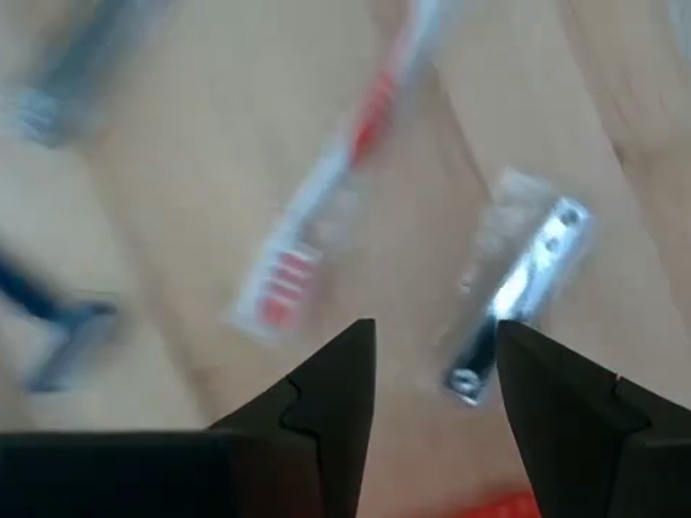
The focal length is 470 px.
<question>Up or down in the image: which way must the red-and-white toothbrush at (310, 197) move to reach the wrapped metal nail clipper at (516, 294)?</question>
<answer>down</answer>
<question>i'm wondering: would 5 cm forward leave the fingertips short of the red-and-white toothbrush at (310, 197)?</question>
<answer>yes</answer>
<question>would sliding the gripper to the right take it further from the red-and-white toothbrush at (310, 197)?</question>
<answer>yes</answer>
